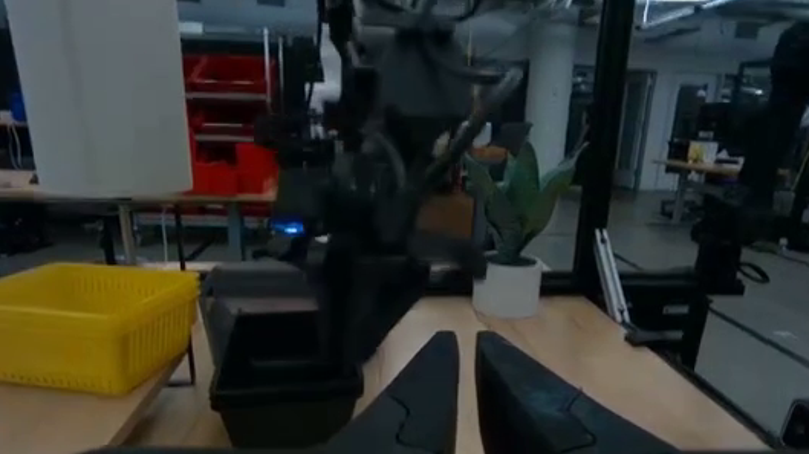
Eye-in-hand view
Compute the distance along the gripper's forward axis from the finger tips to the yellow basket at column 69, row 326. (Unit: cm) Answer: Around 24.3 cm.
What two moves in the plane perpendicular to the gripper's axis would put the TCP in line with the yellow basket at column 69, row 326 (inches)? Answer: Left 11.4 in; down 4.4 in.
